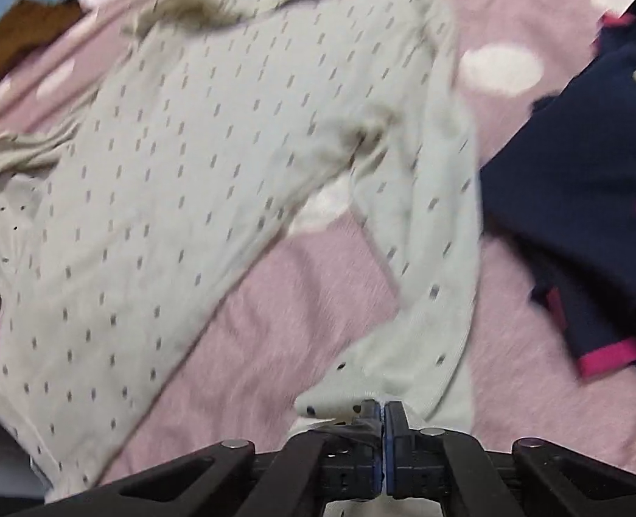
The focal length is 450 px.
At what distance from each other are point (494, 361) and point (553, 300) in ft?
0.153

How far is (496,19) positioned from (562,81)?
0.357 feet

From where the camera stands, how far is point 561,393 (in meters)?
0.197

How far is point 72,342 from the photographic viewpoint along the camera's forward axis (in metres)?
0.292

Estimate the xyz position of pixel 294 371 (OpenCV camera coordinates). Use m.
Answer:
(-0.014, 0.063, 0.249)

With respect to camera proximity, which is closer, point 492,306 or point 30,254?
point 492,306

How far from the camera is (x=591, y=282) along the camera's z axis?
0.204 m

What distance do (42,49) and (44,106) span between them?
0.689 ft

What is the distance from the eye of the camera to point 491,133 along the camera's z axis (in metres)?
0.291

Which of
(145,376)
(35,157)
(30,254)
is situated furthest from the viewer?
(35,157)

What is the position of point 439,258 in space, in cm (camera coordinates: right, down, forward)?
(6.9, 0.0, 25.3)

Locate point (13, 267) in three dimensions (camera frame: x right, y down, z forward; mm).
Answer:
(-295, 1, 362)

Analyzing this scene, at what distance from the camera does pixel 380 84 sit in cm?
33.6

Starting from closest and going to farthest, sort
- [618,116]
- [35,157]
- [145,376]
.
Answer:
[618,116] < [145,376] < [35,157]

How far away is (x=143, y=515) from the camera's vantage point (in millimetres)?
58

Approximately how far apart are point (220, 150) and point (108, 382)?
0.634 ft

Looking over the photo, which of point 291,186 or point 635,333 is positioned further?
point 291,186

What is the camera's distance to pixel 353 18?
39.3 cm

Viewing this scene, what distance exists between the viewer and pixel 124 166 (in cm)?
37.8

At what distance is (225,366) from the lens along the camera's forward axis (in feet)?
0.861

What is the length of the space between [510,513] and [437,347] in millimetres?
173

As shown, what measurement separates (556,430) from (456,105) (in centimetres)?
23.6
